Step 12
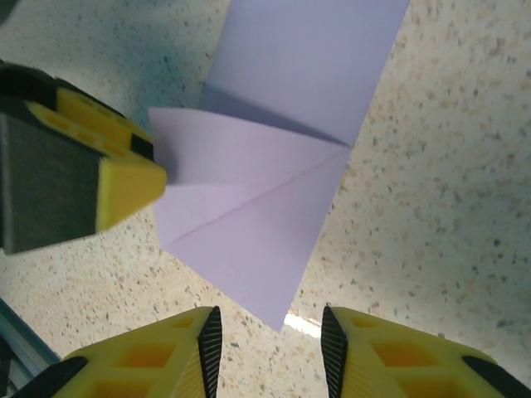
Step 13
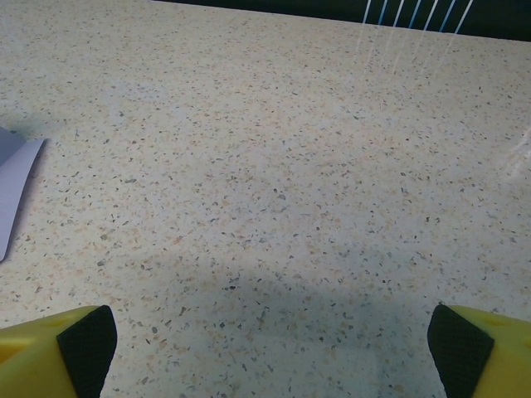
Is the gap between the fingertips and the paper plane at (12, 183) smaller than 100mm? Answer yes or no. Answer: no
